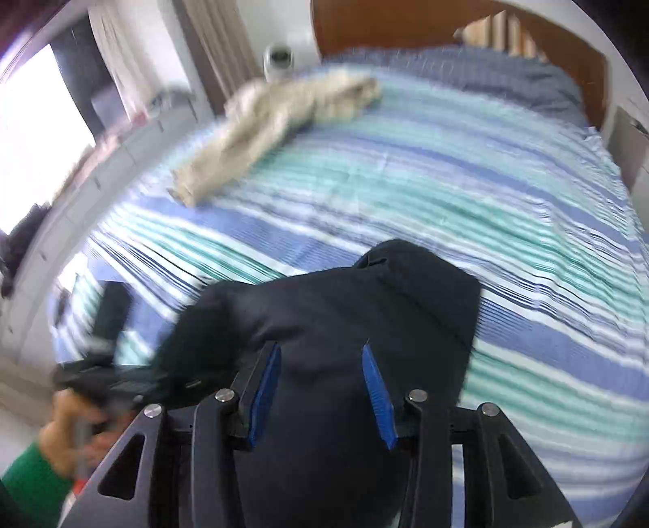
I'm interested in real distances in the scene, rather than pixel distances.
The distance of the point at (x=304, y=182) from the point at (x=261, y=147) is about 20.2 centimeters.
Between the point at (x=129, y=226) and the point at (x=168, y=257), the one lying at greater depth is the point at (x=129, y=226).
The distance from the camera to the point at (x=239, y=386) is 8.6 centimeters.
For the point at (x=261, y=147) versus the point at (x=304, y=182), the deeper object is the point at (x=261, y=147).
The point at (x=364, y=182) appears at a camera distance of 40.9 centimeters.
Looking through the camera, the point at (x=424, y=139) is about 47.4 centimeters away.
